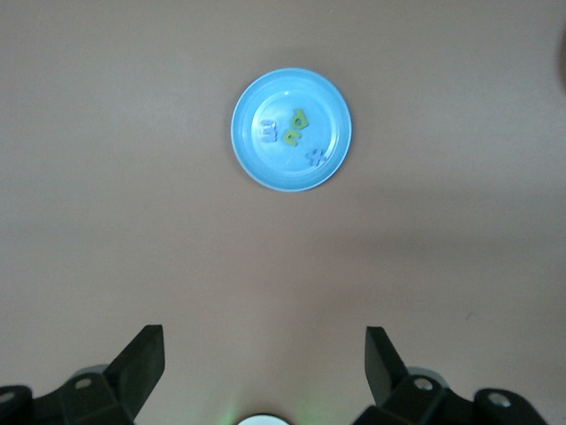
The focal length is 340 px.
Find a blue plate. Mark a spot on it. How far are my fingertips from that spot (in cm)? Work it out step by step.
Where the fingertips would meet: at (264, 346), depth ≈ 16.4 cm
Blue plate: at (292, 123), depth ≈ 58.0 cm
Forward = object depth - fingertip depth = 58.0 - 16.4 = 41.6 cm
Right of the fingertips ≈ 2.1 cm
Down from the fingertips ≈ -21.9 cm
Total distance = √(forward² + right² + down²) = √(41.6² + 2.1² + (-21.9)²) = 47.1 cm
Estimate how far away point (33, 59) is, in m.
0.579
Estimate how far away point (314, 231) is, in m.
0.627
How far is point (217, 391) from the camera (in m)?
0.706
